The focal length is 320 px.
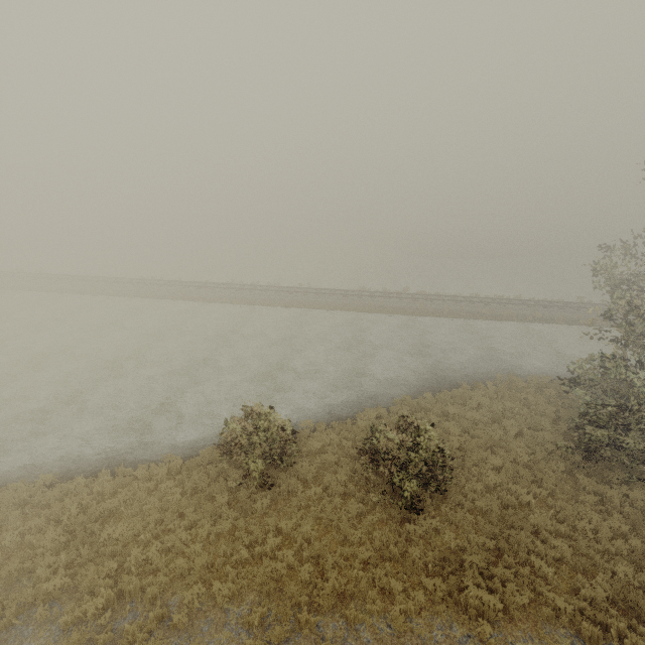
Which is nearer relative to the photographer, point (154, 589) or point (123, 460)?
point (154, 589)

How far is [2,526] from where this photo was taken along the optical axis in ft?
34.5

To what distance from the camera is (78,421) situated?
51.6ft

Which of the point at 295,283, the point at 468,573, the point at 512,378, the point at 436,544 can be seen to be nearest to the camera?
the point at 468,573

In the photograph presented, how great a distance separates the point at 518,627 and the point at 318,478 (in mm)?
7023

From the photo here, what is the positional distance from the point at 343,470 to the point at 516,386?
12792 millimetres

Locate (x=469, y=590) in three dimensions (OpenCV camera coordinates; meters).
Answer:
(4.00, 7.29, 8.79)

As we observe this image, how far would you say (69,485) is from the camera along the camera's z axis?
38.8ft

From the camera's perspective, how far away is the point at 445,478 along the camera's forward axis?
36.9 ft

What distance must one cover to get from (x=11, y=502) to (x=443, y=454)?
1471cm

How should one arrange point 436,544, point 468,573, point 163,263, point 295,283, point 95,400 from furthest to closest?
point 163,263 → point 295,283 → point 95,400 → point 436,544 → point 468,573

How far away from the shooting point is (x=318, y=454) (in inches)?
547

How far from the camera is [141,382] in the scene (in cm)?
1908

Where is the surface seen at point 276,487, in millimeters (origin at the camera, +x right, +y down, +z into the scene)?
(-1663, 5976, 11695)

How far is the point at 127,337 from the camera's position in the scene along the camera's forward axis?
25094mm

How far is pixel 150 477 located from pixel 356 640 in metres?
8.95

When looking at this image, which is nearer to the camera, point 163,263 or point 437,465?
point 437,465

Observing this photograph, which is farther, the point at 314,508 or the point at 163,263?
the point at 163,263

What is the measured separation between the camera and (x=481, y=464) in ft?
43.4

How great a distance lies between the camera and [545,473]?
43.7 feet

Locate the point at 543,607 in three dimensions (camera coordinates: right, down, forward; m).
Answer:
(5.94, 7.65, 8.66)
